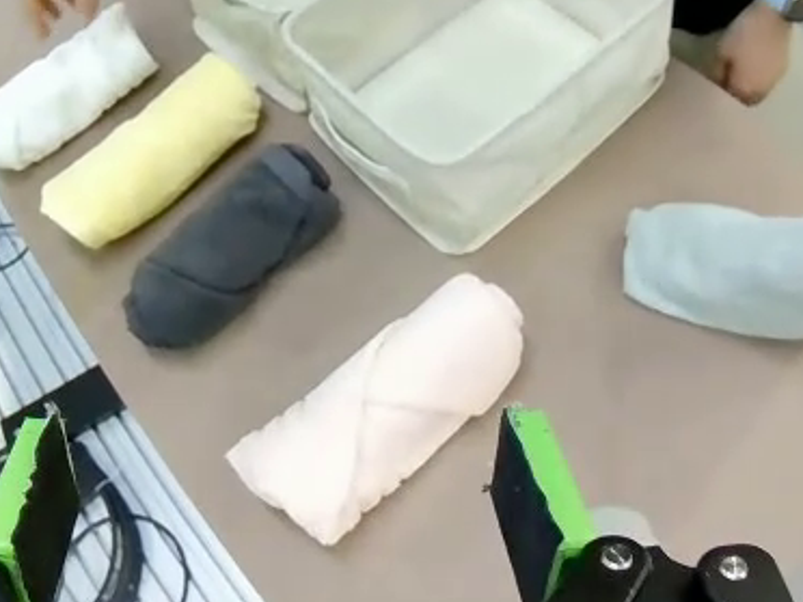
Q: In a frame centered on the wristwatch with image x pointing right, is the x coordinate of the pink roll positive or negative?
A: negative
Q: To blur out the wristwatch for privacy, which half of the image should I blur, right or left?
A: right
